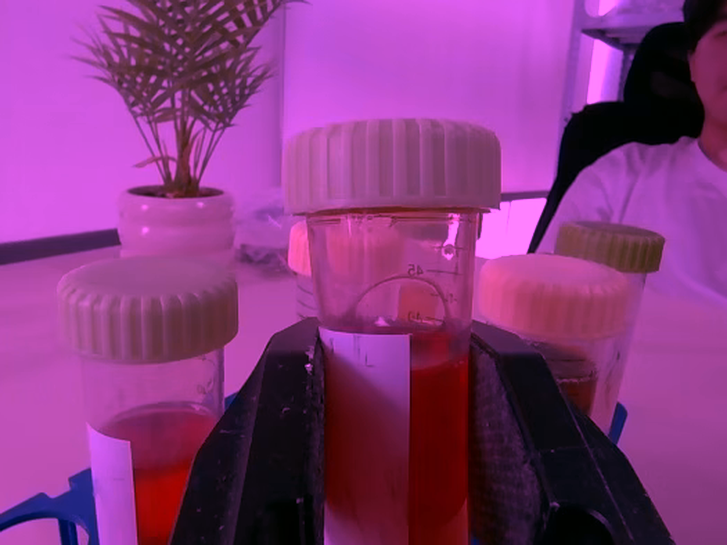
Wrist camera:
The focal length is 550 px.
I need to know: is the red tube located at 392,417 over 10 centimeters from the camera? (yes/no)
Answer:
no
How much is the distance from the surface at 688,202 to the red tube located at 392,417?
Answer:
The actual distance between the surface at 688,202 and the red tube located at 392,417 is close to 90.6 centimeters.
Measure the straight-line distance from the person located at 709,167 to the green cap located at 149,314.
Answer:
The green cap located at 149,314 lies at a distance from the person located at 709,167 of about 93.3 centimeters.
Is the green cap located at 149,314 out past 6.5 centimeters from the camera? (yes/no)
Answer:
yes
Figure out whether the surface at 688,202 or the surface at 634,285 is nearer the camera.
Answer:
In the depth comparison of the surface at 634,285 and the surface at 688,202, the closer one is the surface at 634,285.
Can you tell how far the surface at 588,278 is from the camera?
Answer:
The estimated depth of the surface at 588,278 from the camera is 14.0 centimeters.
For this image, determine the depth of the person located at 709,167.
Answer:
The image puts the person located at 709,167 at a depth of 83.8 centimeters.
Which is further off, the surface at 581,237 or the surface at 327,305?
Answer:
Looking at the surface at 581,237 and the surface at 327,305, the one further back is the surface at 581,237.
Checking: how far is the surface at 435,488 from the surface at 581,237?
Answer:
The surface at 435,488 and the surface at 581,237 sit about 13.5 centimeters from each other.
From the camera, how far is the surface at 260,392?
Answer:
Looking through the camera, the surface at 260,392 is about 6.7 centimeters away.
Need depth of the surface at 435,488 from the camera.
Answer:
The z-distance from the camera to the surface at 435,488 is 7.9 centimeters.
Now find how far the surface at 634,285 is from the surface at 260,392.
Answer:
From the surface at 260,392 to the surface at 634,285 it is 15.7 centimeters.
